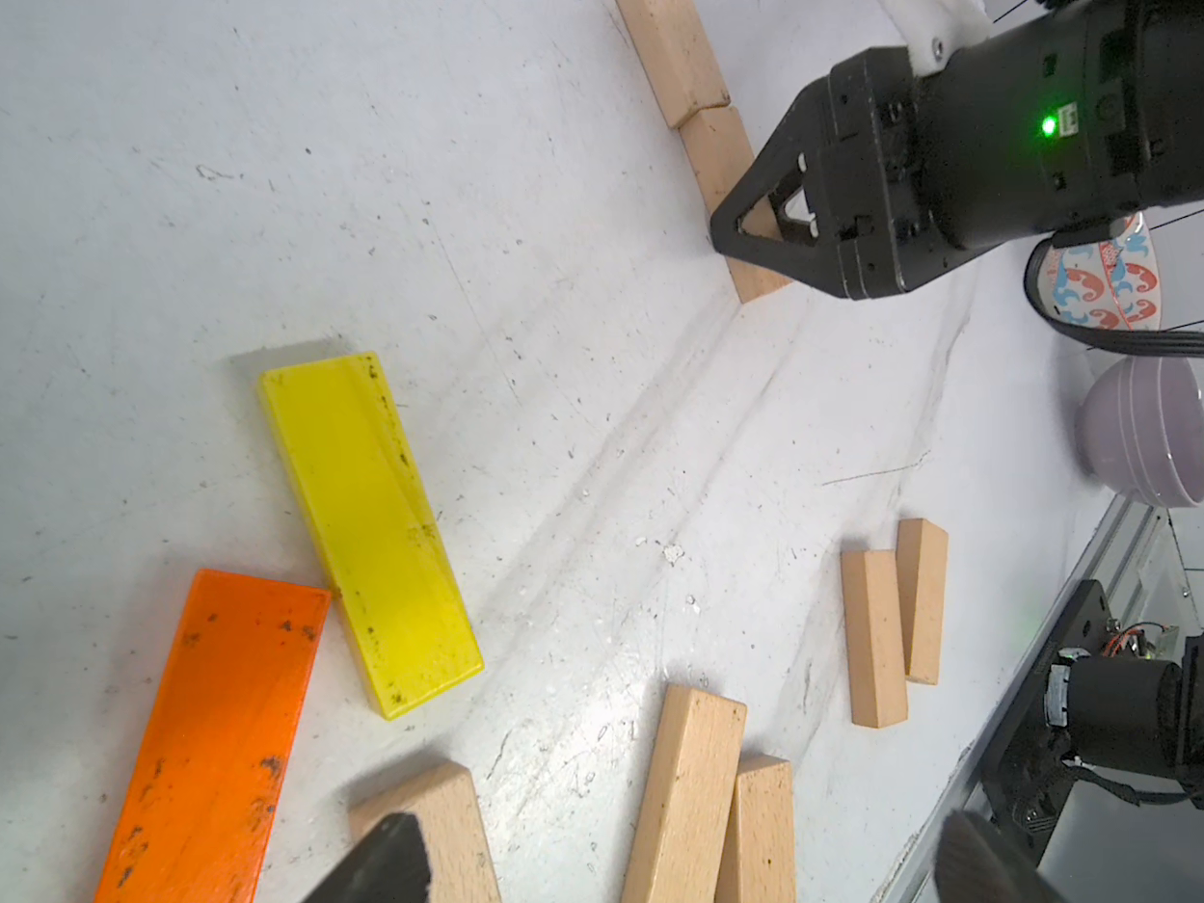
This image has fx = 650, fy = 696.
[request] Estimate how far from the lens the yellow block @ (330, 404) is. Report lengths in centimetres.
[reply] 16.8 cm
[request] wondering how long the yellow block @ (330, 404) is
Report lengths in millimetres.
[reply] 88 mm
